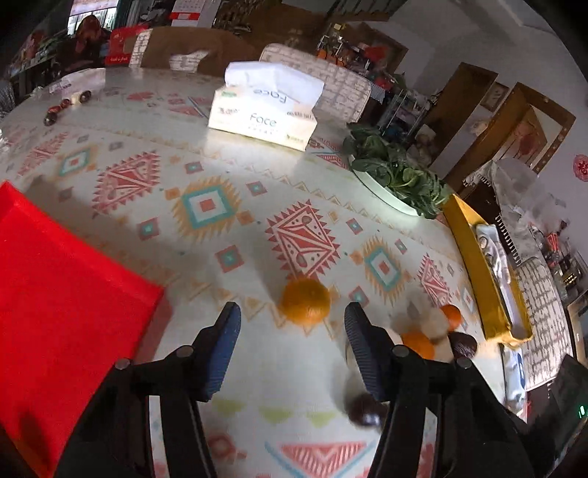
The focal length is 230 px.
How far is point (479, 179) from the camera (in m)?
1.23
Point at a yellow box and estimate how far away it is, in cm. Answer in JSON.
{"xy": [485, 272], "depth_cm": 26.1}
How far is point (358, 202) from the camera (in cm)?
27.4
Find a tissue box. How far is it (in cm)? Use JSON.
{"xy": [262, 110], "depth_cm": 24.0}
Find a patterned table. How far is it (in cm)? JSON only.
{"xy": [205, 206], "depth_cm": 18.3}
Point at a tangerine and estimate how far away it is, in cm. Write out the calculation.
Position in the image: (305, 300)
Endpoints: (282, 292), (330, 311)
Apparent span = √((330 − 282)² + (311 − 292)²) = 52 px
Actual span ≈ 3.4 cm
Depth = focal length × actual span / apparent span = 230 × 3.4 / 52 = 15.0 cm
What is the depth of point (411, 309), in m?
0.20
